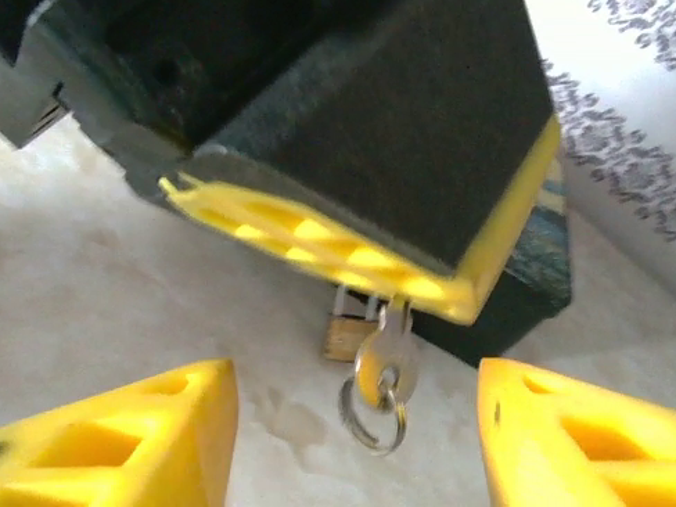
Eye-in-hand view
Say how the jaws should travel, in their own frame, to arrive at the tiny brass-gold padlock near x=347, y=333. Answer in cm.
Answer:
Left 0.4 cm, down 14.4 cm, forward 17.7 cm.
